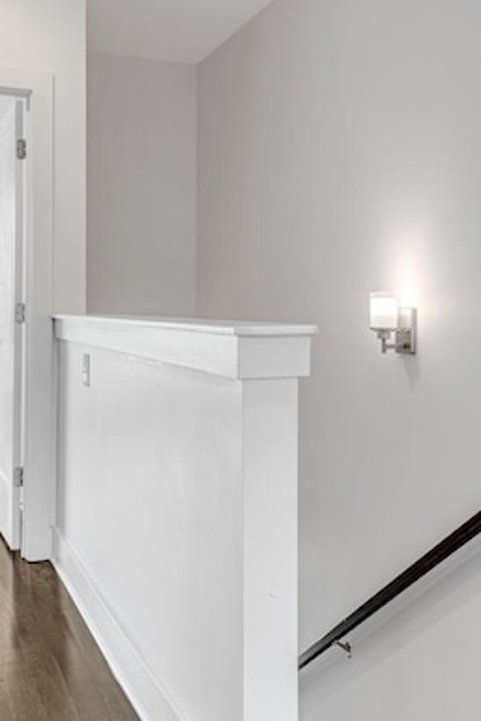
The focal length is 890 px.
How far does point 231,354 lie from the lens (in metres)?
1.72

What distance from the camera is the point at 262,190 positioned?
4.47m

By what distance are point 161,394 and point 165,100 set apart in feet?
11.7

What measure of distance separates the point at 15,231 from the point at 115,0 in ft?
4.69

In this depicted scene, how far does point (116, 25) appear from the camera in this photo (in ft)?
15.7

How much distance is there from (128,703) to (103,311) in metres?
3.25

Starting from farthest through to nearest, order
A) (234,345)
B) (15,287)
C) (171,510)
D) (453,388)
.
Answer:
(15,287)
(453,388)
(171,510)
(234,345)

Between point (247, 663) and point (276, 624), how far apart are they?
0.09 meters

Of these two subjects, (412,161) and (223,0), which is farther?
(223,0)

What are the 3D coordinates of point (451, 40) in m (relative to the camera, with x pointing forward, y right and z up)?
(2.88, 0.70, 1.07)

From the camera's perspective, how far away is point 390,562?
3350 millimetres

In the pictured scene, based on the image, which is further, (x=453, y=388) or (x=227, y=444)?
(x=453, y=388)

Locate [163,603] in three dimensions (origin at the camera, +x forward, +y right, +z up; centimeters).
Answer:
(224, -18, -59)

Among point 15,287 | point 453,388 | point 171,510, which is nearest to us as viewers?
point 171,510

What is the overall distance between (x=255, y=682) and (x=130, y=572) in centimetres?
91

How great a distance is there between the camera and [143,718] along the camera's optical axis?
7.53 ft

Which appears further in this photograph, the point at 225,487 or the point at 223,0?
the point at 223,0

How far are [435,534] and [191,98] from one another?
338 cm

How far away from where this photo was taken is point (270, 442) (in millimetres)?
1727

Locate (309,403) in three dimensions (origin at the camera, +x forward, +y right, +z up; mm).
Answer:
(3973, 309, -181)

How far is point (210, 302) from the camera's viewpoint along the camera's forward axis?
17.2ft

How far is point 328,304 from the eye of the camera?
3.82 metres

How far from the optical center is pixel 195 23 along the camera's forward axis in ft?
15.4
